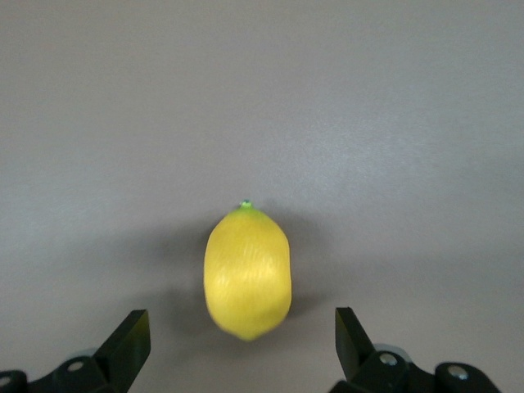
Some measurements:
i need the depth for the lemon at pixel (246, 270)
0.199 meters.

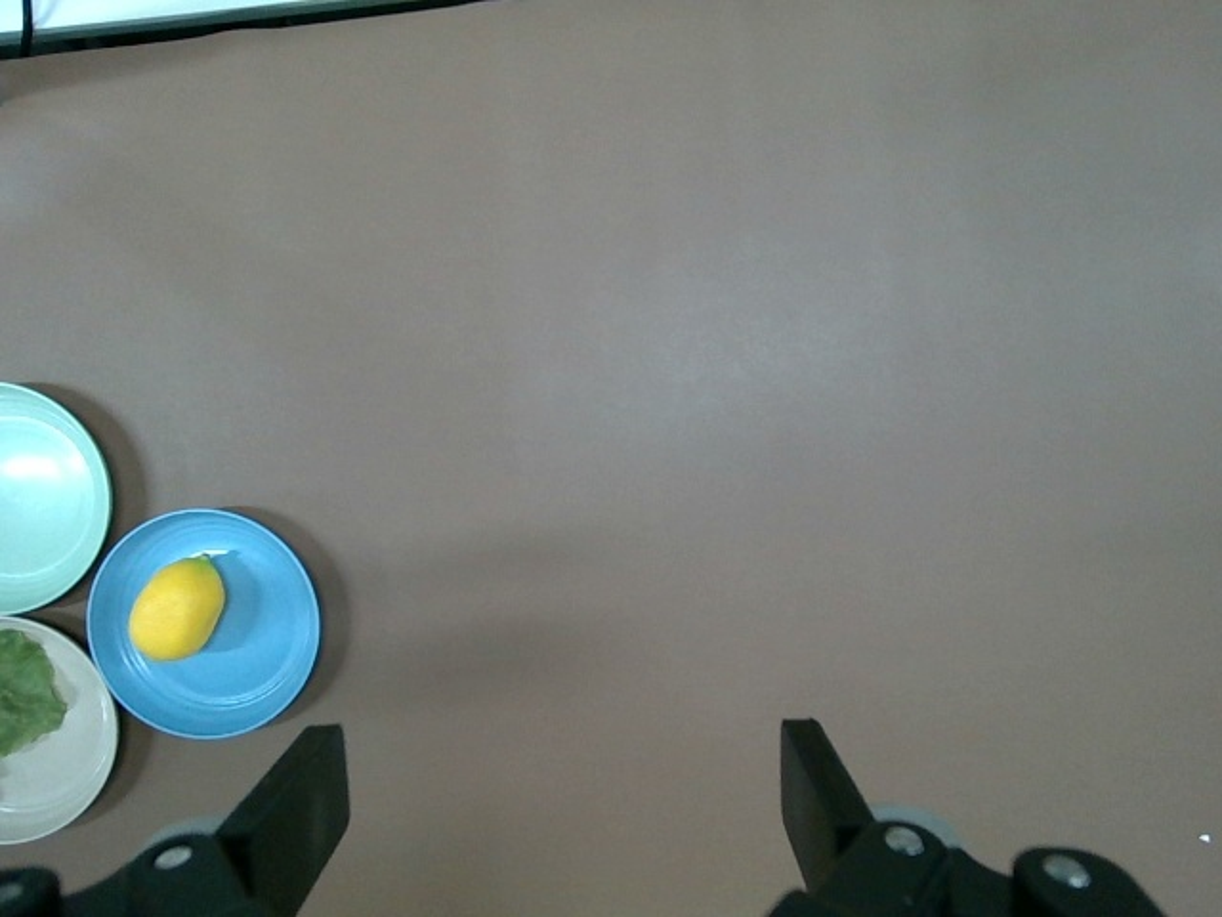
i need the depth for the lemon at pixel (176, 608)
0.589 meters.

